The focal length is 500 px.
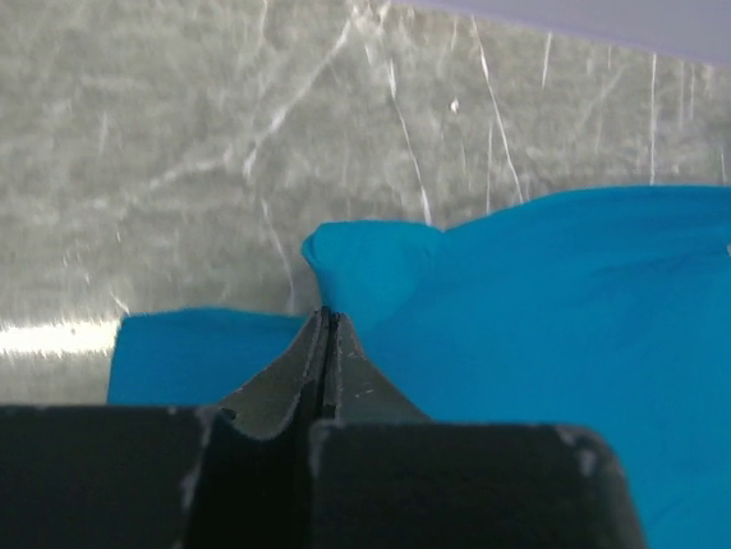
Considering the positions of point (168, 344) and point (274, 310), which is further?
point (274, 310)

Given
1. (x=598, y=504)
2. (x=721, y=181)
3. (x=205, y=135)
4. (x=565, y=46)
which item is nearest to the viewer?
(x=598, y=504)

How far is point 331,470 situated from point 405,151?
0.391m

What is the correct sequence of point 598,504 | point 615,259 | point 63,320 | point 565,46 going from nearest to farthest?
1. point 598,504
2. point 63,320
3. point 615,259
4. point 565,46

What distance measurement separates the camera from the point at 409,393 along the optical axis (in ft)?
1.221

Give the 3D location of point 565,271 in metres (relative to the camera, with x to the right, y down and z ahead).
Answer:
(0.176, -0.002, 0.445)

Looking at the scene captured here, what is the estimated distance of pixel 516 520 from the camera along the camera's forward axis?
1.18 inches

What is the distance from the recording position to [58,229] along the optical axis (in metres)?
0.298

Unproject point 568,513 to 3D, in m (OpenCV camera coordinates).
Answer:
(0.012, 0.014, 0.030)

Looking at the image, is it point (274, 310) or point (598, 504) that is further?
point (274, 310)

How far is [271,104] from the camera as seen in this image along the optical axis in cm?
36.5

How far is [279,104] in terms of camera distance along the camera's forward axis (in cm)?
36.7

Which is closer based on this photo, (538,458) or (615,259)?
(538,458)

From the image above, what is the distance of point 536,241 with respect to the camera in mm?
435

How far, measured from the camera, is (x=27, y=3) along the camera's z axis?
30.8 cm

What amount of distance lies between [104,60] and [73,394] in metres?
0.215

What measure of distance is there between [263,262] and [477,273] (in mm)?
174

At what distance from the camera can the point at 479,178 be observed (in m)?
0.431

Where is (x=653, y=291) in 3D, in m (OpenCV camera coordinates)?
(0.278, 0.016, 0.488)

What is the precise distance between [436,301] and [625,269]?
208 millimetres

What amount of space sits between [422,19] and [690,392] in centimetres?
43.2

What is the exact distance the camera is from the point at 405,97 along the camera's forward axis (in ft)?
1.355
